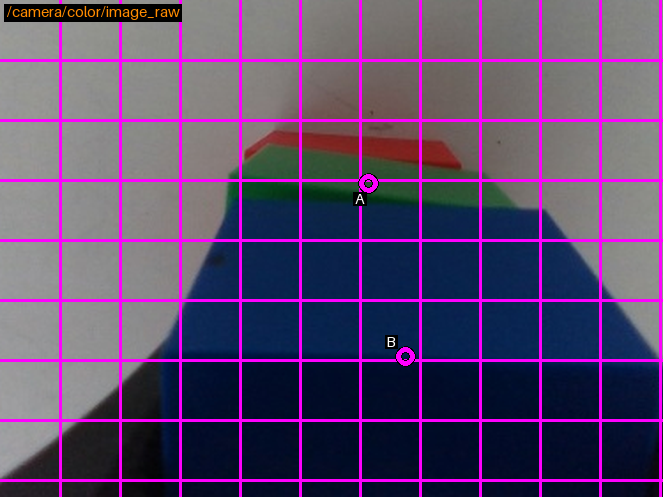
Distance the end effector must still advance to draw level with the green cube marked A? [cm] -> 4.4 centimetres
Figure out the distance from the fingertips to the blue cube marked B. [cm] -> 3.3 centimetres
